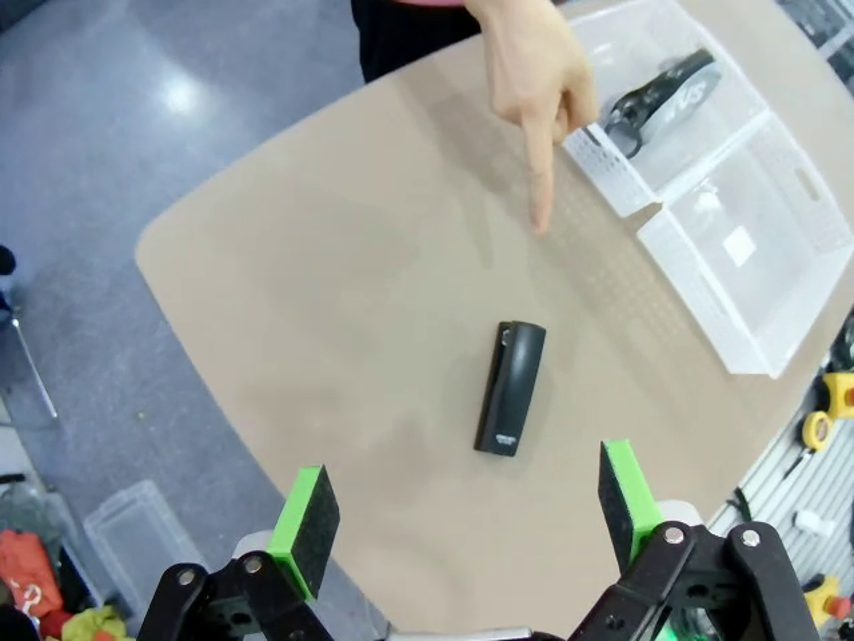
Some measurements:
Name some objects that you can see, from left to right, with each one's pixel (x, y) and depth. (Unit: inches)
1. clear plastic bin: [136, 534]; 44.4 in
2. black stapler: [515, 362]; 15.5 in
3. clear plastic bin: [629, 44]; 21.0 in
4. clear plastic bin: [758, 246]; 20.0 in
5. yellow tape measure: [839, 386]; 23.3 in

